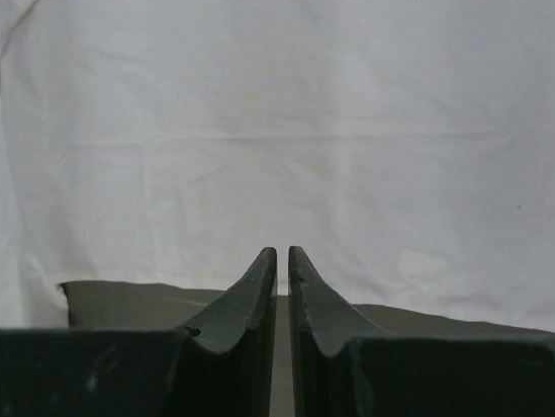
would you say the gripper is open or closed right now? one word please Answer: closed
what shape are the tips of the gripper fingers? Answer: they're tapered, with slanted outer edges that narrow toward the top.
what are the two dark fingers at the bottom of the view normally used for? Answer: gripping and picking things up
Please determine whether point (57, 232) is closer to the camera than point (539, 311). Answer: no
